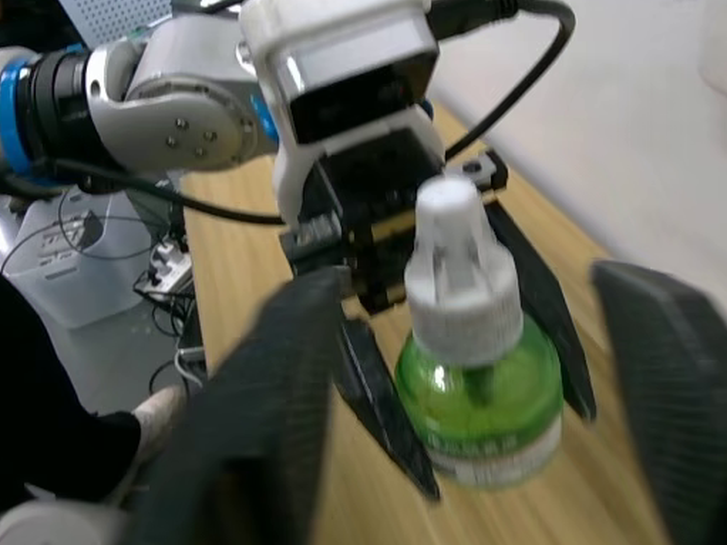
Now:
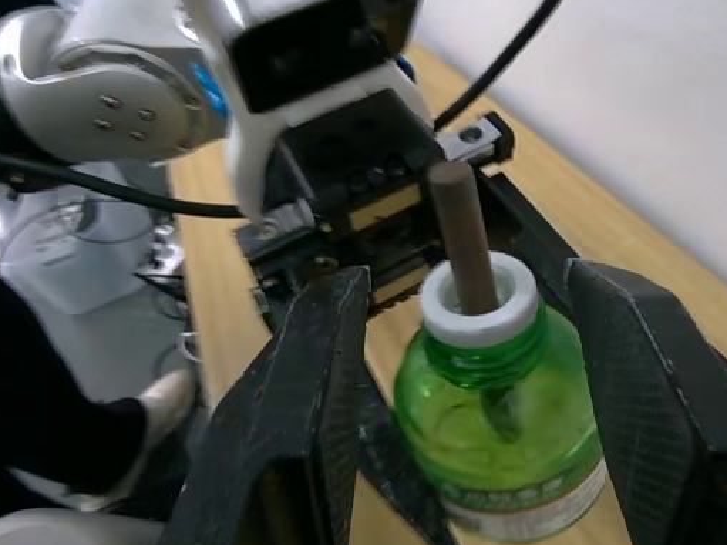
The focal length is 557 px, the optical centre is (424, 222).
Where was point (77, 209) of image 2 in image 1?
[79, 225]
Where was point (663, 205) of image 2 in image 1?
[627, 242]
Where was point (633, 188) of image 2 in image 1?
[603, 226]
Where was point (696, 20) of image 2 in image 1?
[649, 88]
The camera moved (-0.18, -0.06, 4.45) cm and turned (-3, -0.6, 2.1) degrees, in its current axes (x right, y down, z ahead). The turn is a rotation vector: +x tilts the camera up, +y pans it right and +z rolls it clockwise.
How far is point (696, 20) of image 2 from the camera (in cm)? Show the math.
In image 1: (649, 88)
Lens distortion: small
Corrected for the turn = (649, 88) rotated by (3, 0.6, -2.1) degrees = (653, 48)
Disparity in x = 653 − 696 = -43 px
Pixels from centre = 653 − 424 = 229 px
Depth = (focal length × move right − pixels from centre × move ahead) ÷ disparity = (557 × (-0.18) − 229 × 4.45) ÷ (-43) = (-100.26 − 1019.05) ÷ (-43) = -1119.31 ÷ (-43) = 26.0 cm
